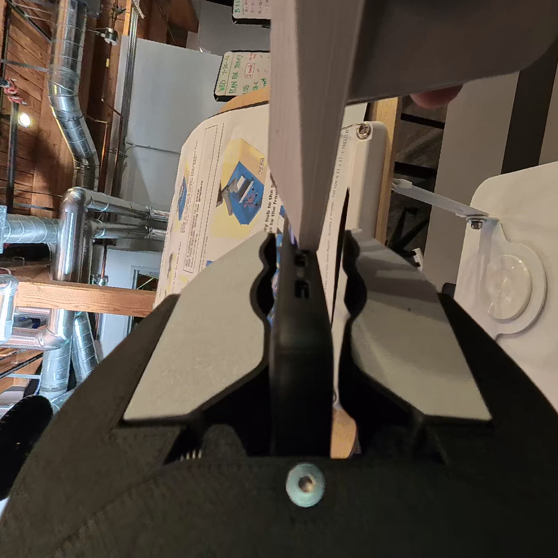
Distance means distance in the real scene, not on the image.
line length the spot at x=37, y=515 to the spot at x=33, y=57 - 467.7 centimeters
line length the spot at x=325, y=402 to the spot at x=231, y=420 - 2.1 centimeters
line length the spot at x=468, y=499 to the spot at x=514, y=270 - 29.6 centimeters
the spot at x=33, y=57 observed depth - 337.4 centimeters
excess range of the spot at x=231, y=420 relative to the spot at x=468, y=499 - 2.5 centimeters
